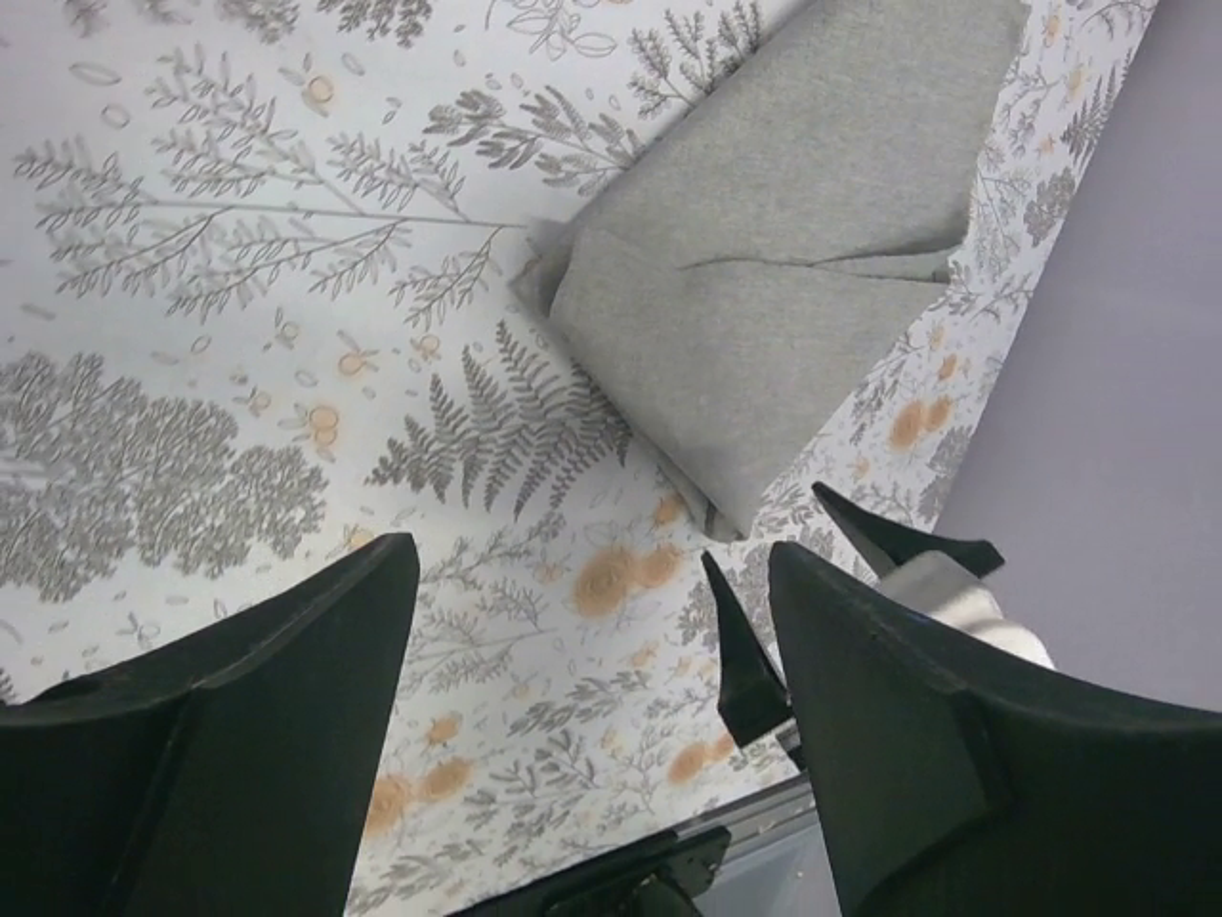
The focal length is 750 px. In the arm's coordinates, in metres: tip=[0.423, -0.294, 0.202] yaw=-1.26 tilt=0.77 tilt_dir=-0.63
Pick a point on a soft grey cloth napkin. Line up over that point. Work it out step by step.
Soft grey cloth napkin: at (739, 277)
Spot straight below the gripper: (293, 345)
Gap right in the picture ~ 0.216 m
Gap up in the picture ~ 0.001 m
Picture right, in the arm's axes = (cos(yaw), sin(yaw)) = (cos(-1.26), sin(-1.26)) = (0.306, -0.952)
Picture up, in the arm's axes = (-sin(yaw), cos(yaw)) = (0.952, 0.306)
Move = gap right * picture right + gap up * picture up = 0.216 * (0.306, -0.952) + 0.001 * (0.952, 0.306) = (0.067, -0.205) m
New position = tip + move = (0.423, -0.294) + (0.067, -0.205) = (0.490, -0.499) m
Distance to move = sqrt(0.067**2 + (-0.205)**2) = 0.216 m
Lined up already (within 0.02 m)? 0.216 >= 0.02, so no
